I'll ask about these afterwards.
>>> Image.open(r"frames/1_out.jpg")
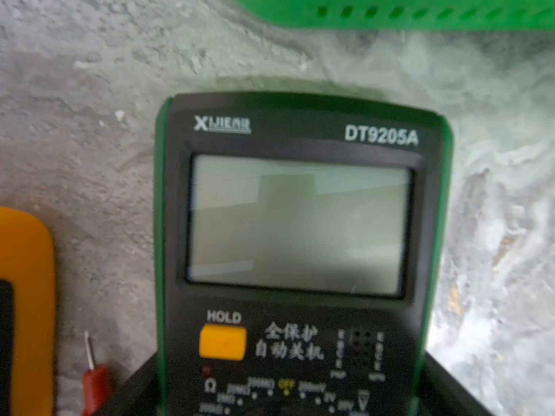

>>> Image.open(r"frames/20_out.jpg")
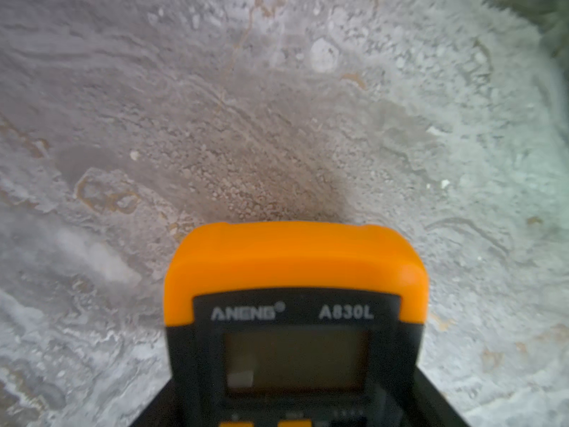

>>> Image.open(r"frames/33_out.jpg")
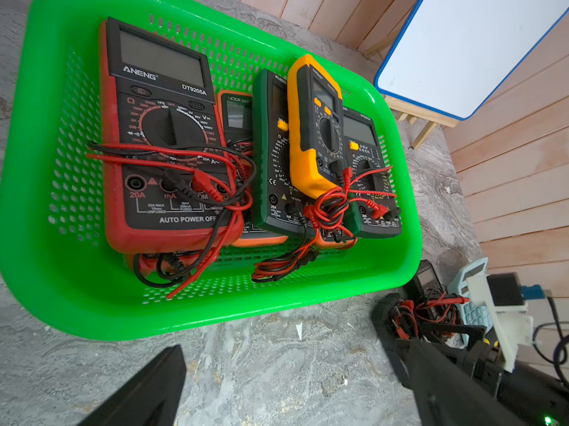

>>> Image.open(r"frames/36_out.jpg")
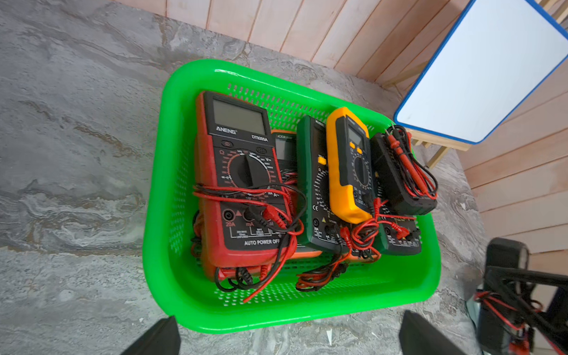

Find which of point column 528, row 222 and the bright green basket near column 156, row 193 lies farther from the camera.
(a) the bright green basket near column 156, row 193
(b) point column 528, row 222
(b)
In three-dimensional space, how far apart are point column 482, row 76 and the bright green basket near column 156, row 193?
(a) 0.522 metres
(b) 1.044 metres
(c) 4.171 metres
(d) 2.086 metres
(a)
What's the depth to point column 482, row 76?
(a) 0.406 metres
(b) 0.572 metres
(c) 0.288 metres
(a)
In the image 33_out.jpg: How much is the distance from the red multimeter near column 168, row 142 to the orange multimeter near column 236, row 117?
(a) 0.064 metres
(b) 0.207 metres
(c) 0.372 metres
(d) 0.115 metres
(d)
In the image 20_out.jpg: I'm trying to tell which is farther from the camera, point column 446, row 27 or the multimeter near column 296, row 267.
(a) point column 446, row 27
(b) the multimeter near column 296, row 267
(a)
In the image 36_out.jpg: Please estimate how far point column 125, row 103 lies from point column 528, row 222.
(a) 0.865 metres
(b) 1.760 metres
(a)
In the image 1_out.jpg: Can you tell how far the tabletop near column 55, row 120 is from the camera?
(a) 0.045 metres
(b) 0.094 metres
(b)
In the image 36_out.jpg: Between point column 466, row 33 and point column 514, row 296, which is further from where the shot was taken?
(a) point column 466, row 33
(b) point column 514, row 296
(a)
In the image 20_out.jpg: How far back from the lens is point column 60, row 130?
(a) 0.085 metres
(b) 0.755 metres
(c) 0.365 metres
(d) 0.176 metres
(a)
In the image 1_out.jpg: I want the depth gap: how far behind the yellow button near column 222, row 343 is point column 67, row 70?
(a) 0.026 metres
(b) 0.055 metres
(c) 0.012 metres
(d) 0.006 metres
(a)
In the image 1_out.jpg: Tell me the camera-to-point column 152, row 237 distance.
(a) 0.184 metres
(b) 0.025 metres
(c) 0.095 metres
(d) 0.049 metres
(c)
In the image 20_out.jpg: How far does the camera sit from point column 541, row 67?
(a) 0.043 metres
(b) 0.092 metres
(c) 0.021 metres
(b)
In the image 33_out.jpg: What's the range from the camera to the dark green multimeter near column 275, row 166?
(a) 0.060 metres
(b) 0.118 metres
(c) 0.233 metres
(c)
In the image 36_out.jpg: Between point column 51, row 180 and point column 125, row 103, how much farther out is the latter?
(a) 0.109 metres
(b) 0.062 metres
(b)
